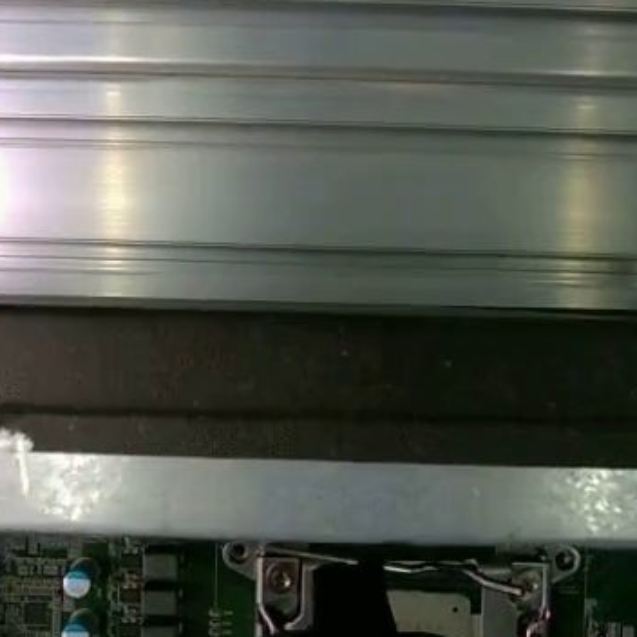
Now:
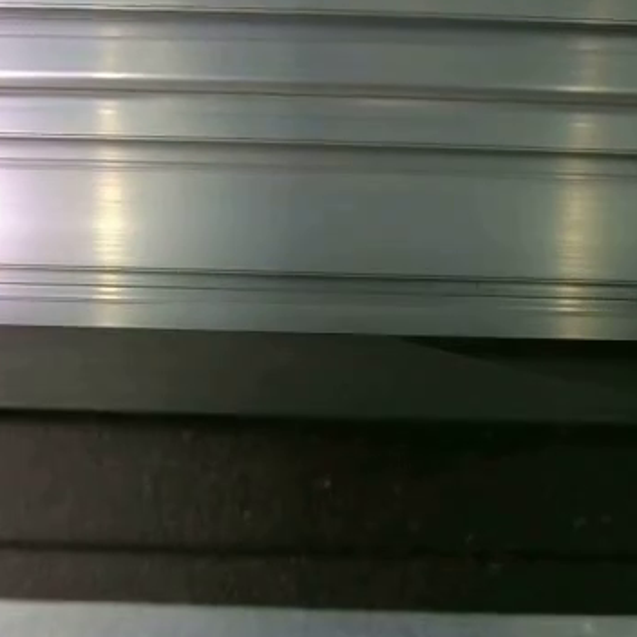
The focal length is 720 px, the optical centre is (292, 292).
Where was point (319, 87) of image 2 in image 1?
[328, 73]
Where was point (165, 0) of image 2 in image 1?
out of view
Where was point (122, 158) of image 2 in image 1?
[130, 138]
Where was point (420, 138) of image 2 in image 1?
[428, 124]
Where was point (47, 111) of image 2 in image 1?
[61, 94]
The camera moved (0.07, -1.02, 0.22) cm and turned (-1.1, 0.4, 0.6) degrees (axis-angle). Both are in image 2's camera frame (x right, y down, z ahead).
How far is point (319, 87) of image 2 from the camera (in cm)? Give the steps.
Match in image 1: (328, 73)
Lens distortion: small
Without the rotation = (328, 73) rotated by (1.1, -0.4, -0.6) degrees = (321, 58)
Disparity in y = 58 - 87 = -29 px
Pixels from centre = 58 - 292 = -234 px
Depth = (focal length · move down - pixels from centre · move ahead) / disparity = (720 · (-1.02) - (-234) · 0.22) / (-29) = (-734.4 - (-51.48)) / (-29) = -682.92 / (-29) = 23.5 cm
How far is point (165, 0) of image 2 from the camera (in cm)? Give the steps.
Match in image 1: out of view, so can't triangulate
Depth ≈ 22.2 cm
